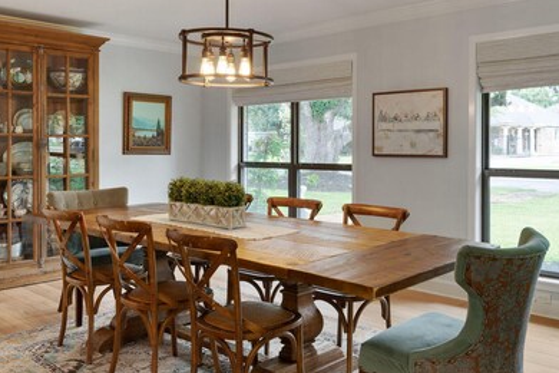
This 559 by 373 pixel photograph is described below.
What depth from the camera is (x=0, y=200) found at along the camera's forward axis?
489 centimetres

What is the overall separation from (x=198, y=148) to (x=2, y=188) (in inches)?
83.3

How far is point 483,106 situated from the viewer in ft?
13.3

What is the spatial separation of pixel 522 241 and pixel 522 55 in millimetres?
2110

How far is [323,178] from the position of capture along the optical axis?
5306 mm

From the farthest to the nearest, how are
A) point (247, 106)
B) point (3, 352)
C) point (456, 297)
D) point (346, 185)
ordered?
point (247, 106)
point (346, 185)
point (456, 297)
point (3, 352)

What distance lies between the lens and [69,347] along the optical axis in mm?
3486

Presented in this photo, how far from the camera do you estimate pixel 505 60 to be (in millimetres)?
3756

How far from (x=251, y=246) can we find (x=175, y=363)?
987 millimetres

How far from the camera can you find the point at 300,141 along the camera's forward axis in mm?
5522

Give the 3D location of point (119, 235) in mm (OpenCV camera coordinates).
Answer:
(-796, 244, 2852)

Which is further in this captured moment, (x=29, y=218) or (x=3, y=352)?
(x=29, y=218)

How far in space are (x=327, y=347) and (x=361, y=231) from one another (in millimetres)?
761

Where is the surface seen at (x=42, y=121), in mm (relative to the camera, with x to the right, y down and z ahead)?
(-2063, -585, 4977)

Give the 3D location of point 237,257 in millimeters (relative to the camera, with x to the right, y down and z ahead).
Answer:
(-170, 294, 2309)

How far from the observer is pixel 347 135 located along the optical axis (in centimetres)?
504

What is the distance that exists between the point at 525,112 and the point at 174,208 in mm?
2634

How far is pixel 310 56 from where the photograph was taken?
16.9ft

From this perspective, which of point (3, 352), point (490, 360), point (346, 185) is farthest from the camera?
point (346, 185)

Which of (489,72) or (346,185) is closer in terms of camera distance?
(489,72)

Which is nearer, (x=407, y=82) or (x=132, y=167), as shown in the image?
(x=407, y=82)

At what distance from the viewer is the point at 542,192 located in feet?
12.5

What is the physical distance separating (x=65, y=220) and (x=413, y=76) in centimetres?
279
